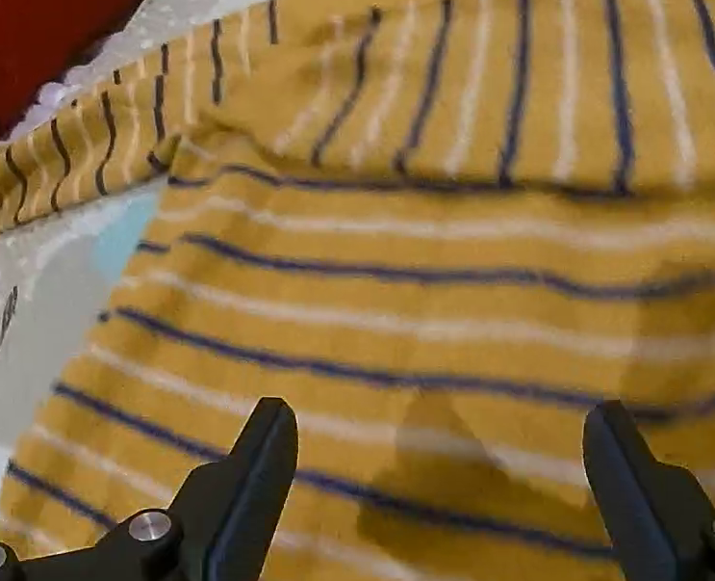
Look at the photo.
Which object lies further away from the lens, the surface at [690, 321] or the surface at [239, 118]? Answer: the surface at [239, 118]
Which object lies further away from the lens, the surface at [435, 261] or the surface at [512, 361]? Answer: the surface at [435, 261]
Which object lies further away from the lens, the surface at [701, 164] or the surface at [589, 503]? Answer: the surface at [701, 164]
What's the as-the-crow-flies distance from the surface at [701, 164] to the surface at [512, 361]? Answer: 9 centimeters
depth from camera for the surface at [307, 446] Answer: 18 centimeters
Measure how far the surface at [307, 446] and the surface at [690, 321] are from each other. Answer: 12 centimeters
